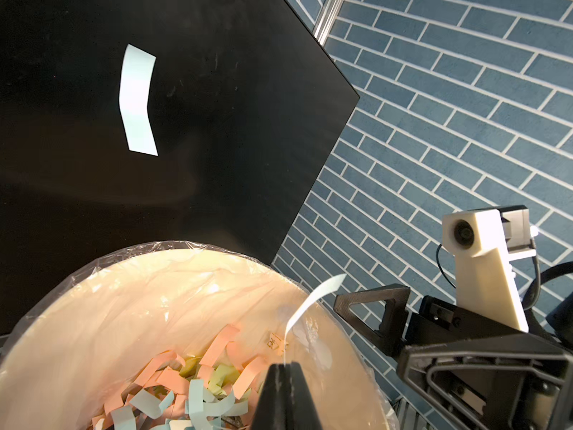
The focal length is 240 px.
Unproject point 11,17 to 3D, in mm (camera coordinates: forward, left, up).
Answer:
(133, 145, 97)

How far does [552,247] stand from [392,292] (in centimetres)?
46.9

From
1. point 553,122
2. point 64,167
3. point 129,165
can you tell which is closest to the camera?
point 64,167

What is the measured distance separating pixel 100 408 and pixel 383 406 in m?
0.27

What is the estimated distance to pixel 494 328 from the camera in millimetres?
166

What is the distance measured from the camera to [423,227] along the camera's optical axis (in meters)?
0.58

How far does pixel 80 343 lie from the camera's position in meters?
0.17

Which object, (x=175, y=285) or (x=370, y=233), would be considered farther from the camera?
(x=370, y=233)

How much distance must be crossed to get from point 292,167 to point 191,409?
31.8 cm

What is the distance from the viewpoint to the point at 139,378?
10.36 inches

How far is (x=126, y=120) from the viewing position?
18.9cm

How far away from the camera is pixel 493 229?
0.17m

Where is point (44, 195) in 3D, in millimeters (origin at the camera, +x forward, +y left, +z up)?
(180, 181, 14)

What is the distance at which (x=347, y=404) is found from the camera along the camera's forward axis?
0.747 ft

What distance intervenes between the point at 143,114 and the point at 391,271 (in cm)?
61.3

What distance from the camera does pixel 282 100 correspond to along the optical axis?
28.6 centimetres

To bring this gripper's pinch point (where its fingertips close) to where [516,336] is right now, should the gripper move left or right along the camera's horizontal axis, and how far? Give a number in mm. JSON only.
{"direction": "right", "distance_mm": 128}

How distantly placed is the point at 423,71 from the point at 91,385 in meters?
0.75

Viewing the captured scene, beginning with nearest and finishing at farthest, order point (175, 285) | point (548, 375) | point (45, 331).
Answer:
point (548, 375), point (45, 331), point (175, 285)

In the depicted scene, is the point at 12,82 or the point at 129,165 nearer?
the point at 12,82

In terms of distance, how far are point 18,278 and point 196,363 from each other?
0.645ft

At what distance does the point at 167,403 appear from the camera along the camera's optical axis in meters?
0.25

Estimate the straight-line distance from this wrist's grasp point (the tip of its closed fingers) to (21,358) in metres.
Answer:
0.15

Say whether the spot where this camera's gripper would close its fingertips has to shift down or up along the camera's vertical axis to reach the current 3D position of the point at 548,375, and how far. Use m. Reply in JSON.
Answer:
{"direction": "down", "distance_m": 0.018}

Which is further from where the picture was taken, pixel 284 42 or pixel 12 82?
pixel 284 42

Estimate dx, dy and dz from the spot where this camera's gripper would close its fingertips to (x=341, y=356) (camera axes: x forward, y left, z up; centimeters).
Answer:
(15.3, -5.9, -8.2)

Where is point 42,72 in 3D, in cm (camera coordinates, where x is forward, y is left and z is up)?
(15.0, 14.7, 8.0)
